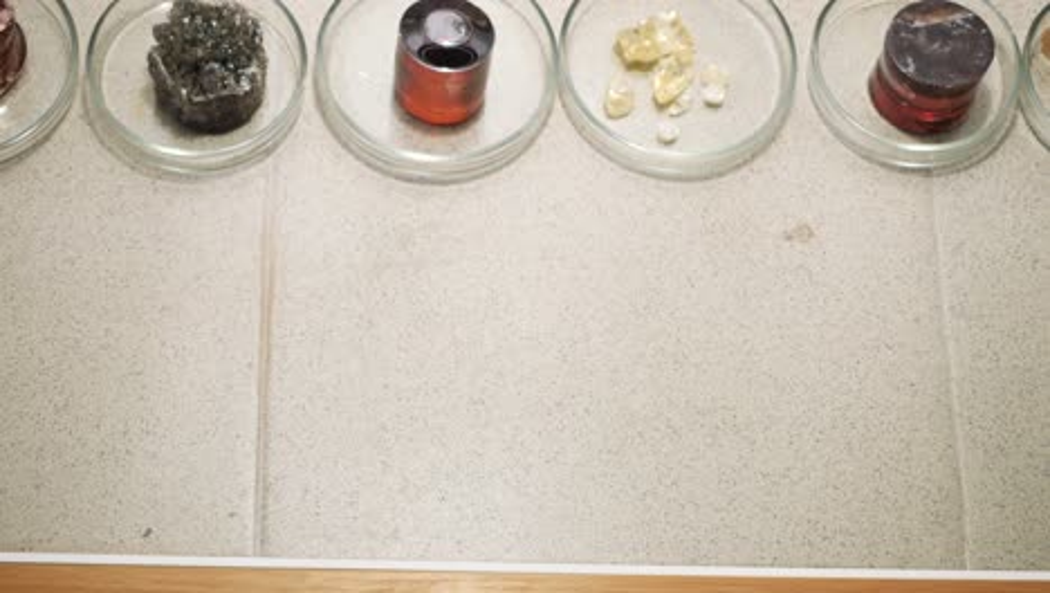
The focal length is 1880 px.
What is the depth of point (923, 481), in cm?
70.1
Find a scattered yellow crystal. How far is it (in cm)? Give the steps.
Location: (656, 41)
Edges: (618, 48), (692, 37)
Size in the image = sqrt((692 - 618)**2 + (48 - 37)**2) = 75 px
True size ~ 3.0 cm
Distance from the camera = focal length * true size / size in the image = 1880 * 3.0 / 75 = 75.2 cm
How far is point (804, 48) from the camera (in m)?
0.77
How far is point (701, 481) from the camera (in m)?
0.69
